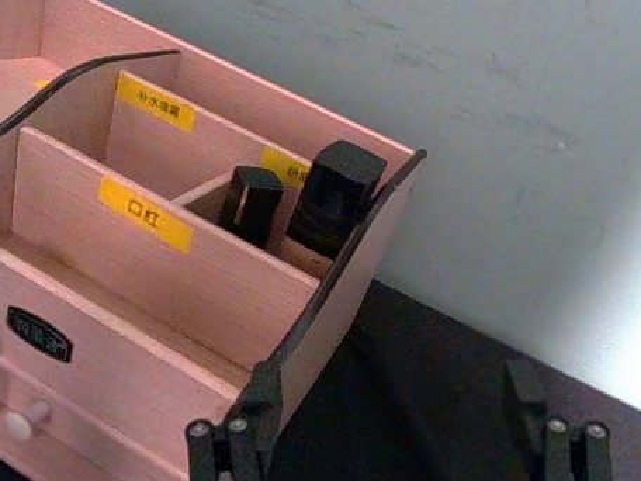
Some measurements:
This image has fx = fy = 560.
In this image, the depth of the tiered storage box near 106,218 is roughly 26.0 cm.
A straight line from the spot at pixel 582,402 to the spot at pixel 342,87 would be 28.7 cm long.
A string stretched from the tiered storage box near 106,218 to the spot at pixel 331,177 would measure 10.7 cm.
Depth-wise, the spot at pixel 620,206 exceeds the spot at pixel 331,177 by 13.8 cm.
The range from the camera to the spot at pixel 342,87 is 40.4 cm.
